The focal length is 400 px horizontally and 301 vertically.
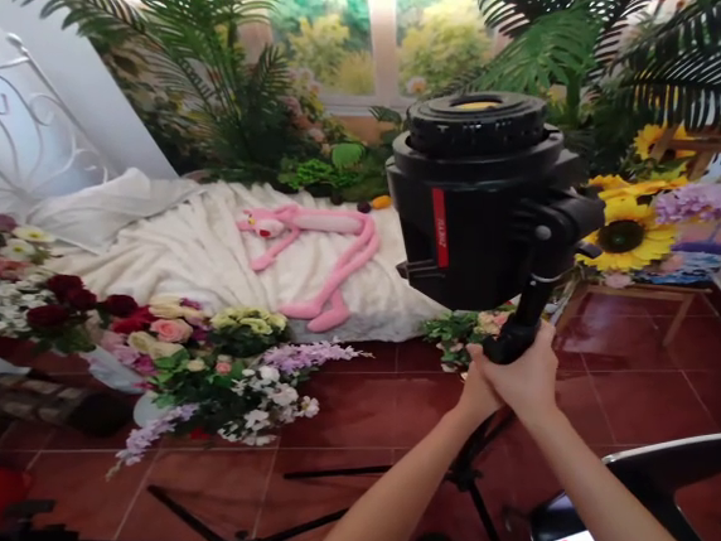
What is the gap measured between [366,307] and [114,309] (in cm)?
83.3

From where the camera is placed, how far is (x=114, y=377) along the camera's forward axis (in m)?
2.214

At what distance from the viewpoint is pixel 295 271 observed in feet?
6.255

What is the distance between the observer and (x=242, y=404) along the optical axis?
1.385 metres

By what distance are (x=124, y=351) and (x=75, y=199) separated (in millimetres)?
1342

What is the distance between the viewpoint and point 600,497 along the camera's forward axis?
283 mm

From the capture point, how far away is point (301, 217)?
224.0cm

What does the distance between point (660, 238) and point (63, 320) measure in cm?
163.8

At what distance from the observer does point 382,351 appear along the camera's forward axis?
6.507ft

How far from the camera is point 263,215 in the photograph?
85.52 inches

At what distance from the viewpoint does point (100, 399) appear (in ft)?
6.213

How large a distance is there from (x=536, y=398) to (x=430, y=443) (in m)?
0.127

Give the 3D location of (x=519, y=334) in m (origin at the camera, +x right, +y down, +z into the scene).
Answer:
(0.157, 0.081, 0.371)

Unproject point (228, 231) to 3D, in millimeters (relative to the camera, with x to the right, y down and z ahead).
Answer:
(-643, -229, 2291)

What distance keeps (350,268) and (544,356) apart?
1354mm

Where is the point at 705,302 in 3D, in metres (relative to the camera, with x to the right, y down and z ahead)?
(2.301, 0.245, 2.356)

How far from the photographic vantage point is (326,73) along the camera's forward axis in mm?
2651
